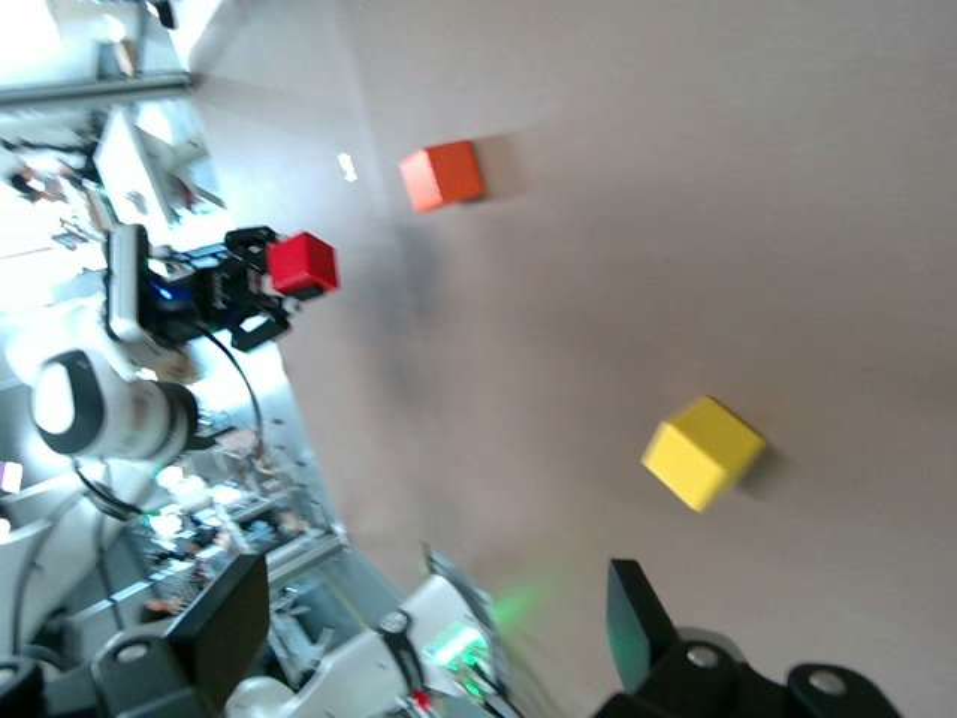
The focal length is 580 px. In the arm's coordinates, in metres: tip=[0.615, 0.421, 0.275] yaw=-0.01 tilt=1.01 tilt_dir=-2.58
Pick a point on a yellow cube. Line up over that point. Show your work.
Yellow cube: pixel (703, 449)
Where the gripper would land: (868, 296)
Offset right in the picture ≈ -0.045 m
Offset up in the picture ≈ -0.115 m
Picture right, in the arm's axes = (cos(yaw), sin(yaw)) = (cos(-0.01), sin(-0.01)) = (1.000, -0.010)
Picture up, in the arm's axes = (-sin(yaw), cos(yaw)) = (0.010, 1.000)
Move = offset right × picture right + offset up × picture up = -0.045 × (1.000, -0.010) + (-0.115) × (0.010, 1.000) = (-0.046, -0.115) m
Goal = tip + move = (0.615, 0.421) + (-0.046, -0.115) = (0.569, 0.306) m
Distance to move = √((-0.046)² + (-0.115)²) = 0.124 m
Lined up before the move (within 0.02 m)? 0.124 ≥ 0.02, so no
